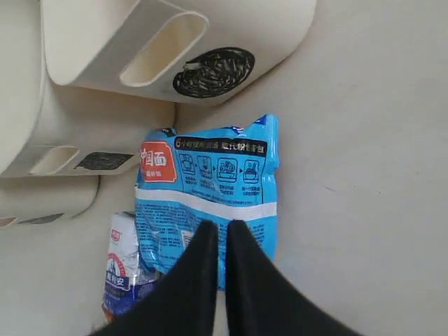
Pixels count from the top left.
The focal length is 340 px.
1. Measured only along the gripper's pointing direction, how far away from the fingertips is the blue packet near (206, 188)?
approx. 14.0 cm
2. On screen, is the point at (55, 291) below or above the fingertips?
below
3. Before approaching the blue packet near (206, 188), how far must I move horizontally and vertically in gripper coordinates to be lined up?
left 1.0 cm and down 4.8 cm
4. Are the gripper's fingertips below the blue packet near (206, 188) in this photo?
yes
